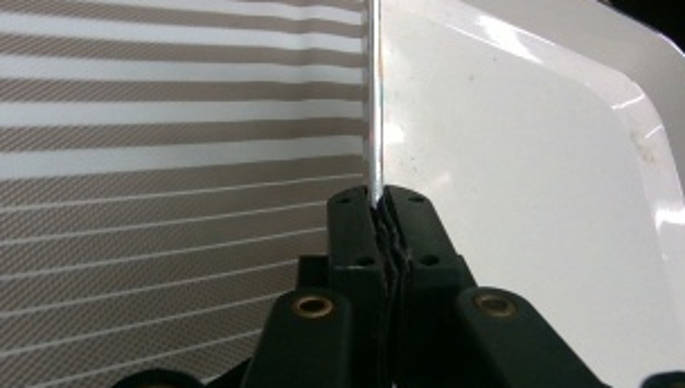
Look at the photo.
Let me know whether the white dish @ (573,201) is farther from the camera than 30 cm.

no

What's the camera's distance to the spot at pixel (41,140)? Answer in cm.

18.7

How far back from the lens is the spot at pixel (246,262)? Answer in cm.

20.2

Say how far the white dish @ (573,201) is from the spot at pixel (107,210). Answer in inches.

6.7

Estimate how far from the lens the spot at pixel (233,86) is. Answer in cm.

24.1

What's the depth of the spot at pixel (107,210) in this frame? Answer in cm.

18.6

